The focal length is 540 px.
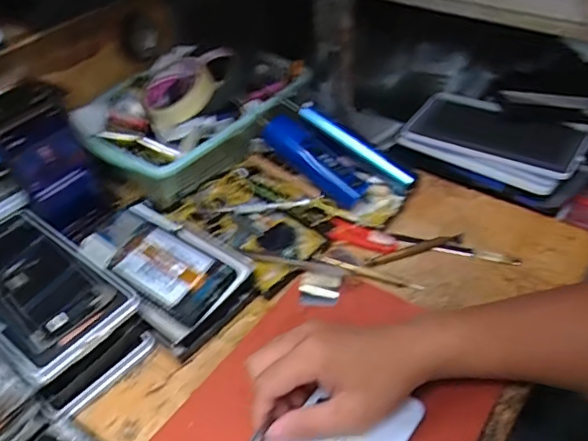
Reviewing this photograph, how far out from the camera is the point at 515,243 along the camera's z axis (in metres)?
0.53

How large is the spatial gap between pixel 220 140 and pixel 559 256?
36.0cm

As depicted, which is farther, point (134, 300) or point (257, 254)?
point (257, 254)

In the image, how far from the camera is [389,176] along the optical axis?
0.58 metres

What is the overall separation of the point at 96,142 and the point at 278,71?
0.820 feet

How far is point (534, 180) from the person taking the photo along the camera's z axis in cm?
52.8

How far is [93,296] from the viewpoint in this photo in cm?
44.7

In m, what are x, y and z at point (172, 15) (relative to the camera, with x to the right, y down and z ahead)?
(-0.158, -0.266, 0.691)

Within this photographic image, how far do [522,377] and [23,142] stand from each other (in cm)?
46.6

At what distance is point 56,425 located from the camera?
410 mm

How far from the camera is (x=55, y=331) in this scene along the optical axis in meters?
0.42

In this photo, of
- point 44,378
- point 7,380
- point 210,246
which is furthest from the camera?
point 210,246

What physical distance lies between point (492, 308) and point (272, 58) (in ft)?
1.39

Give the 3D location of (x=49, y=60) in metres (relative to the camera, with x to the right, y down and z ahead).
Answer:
(-0.278, -0.181, 0.601)

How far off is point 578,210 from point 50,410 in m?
0.54

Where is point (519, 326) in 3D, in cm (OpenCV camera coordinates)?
(16.2, 7.7, 38.9)

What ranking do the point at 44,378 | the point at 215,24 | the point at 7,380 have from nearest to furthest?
the point at 7,380 < the point at 44,378 < the point at 215,24

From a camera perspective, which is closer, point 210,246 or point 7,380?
point 7,380

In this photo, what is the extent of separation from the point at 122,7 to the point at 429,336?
0.46 meters

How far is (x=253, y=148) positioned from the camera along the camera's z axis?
63.1 cm

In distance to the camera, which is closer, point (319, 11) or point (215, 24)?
point (319, 11)

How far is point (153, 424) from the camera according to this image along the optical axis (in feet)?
1.39

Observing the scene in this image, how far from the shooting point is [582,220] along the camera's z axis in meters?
0.57
